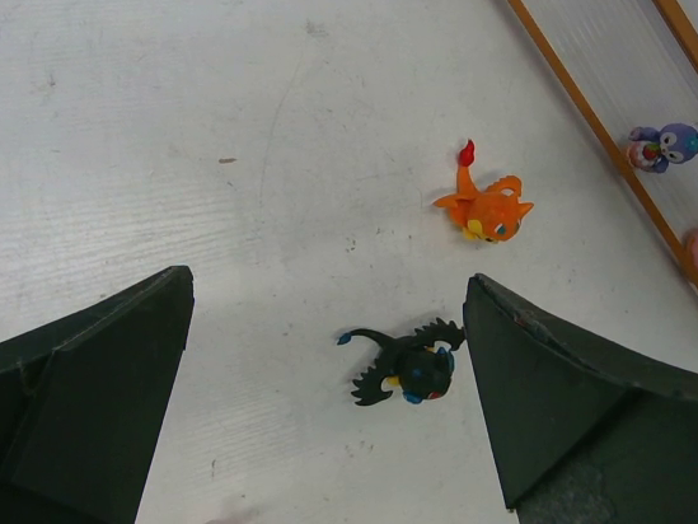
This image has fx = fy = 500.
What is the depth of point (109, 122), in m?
0.338
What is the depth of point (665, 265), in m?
0.494
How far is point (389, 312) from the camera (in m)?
0.391
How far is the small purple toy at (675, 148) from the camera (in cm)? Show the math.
Actual size ≈ 3.7 cm
Endpoints: (672, 123), (677, 162)
Size in pixels = √((677 - 672)² + (162 - 123)²) = 39 px
Depth = focal length · actual size / size in pixels = 500 · 3.7 / 39 = 47.4 cm
